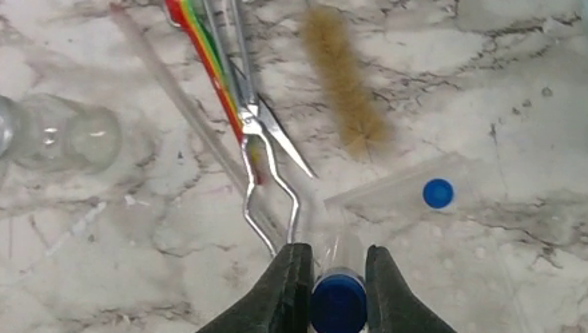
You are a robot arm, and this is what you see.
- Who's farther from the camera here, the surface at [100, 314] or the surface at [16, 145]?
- the surface at [100, 314]
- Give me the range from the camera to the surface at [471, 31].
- about 32.0 centimeters
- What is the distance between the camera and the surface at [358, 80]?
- about 32.4 centimeters
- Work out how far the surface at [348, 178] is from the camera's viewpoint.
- about 34.1 centimeters
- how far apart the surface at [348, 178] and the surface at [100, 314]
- about 19.1 centimeters
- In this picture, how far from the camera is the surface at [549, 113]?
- about 30.4 centimeters
